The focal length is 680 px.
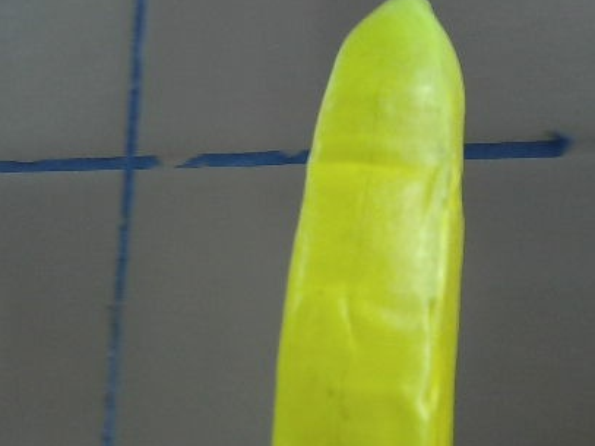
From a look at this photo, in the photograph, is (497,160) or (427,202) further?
(497,160)

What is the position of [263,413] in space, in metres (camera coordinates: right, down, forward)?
(-0.022, 0.126, 0.442)

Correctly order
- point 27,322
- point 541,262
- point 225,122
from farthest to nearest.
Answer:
point 27,322 → point 225,122 → point 541,262

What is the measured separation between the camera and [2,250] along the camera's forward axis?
0.546 metres

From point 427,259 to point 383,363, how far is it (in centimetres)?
2.3

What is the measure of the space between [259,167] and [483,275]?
0.555ft

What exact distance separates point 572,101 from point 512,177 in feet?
0.184

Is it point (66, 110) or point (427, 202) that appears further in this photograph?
point (66, 110)

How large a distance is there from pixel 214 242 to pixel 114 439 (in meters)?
0.159

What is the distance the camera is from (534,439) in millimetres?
380

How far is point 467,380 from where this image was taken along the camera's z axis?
400 mm

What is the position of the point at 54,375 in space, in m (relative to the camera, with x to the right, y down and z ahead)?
(-0.183, 0.115, 0.508)

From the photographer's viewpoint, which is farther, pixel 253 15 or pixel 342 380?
pixel 253 15

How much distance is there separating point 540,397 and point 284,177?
21.4cm

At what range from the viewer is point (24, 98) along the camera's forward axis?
563 mm

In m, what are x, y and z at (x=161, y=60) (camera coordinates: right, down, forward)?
(-0.103, -0.123, 0.518)

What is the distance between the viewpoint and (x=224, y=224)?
476 mm

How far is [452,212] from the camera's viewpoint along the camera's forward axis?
0.142 metres

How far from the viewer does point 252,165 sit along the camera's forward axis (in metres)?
0.475

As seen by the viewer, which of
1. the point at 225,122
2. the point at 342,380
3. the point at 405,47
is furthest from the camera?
the point at 225,122

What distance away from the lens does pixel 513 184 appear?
408 millimetres

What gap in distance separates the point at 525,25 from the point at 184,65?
241 mm

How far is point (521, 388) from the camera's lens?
1.270 ft
